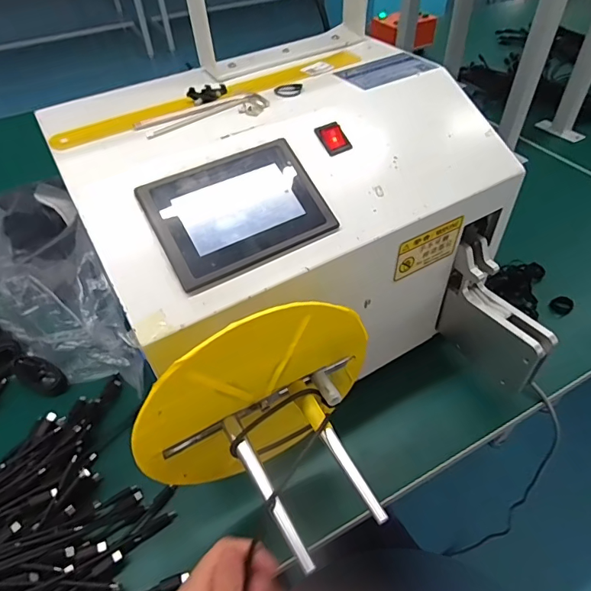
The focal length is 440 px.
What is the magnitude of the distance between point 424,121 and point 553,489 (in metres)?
1.307

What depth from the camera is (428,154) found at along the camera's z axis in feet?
1.376

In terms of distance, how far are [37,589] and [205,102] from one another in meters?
0.470

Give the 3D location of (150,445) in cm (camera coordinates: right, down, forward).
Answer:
(-10.2, 10.5, 30.7)

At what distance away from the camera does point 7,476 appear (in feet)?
1.440

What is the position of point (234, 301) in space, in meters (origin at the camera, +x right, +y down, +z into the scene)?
(-0.047, 0.005, 0.334)

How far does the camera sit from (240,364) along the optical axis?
309 millimetres

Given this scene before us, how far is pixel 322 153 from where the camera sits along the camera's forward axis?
39.7cm

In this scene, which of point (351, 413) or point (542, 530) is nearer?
point (351, 413)

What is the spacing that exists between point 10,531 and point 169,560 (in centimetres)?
14.8

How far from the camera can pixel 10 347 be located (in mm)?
570

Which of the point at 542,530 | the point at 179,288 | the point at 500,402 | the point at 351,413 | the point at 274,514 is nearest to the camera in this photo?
the point at 274,514

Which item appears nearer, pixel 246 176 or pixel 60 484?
pixel 246 176

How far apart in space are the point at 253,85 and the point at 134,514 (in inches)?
17.97

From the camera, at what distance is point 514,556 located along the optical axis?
1.247 m

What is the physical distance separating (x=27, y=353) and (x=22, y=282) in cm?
10.3

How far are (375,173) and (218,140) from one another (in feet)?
0.469

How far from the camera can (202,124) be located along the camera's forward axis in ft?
1.304

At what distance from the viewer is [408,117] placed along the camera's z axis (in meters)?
0.425

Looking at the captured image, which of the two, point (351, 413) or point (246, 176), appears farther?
point (351, 413)

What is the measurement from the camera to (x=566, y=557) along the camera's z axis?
1243mm

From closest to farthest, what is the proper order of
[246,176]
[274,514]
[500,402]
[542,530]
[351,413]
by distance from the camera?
[274,514] < [246,176] < [500,402] < [351,413] < [542,530]

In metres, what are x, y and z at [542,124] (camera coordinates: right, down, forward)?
(0.521, -0.362, 0.922)
